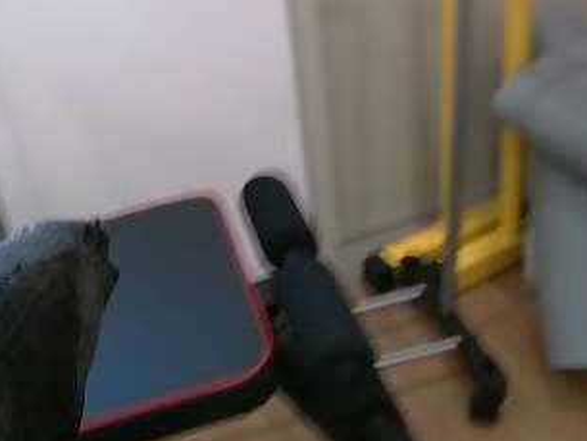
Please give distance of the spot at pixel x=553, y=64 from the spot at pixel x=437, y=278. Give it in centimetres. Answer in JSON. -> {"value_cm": 38.6}
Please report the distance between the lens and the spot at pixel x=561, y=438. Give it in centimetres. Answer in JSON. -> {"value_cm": 101.5}
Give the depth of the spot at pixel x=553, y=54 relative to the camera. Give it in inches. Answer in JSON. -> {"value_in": 41.8}
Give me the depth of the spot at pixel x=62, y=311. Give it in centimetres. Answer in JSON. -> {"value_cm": 8.7}
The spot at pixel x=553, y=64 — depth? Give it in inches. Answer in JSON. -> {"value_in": 41.1}
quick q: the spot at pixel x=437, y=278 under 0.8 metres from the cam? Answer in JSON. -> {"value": false}
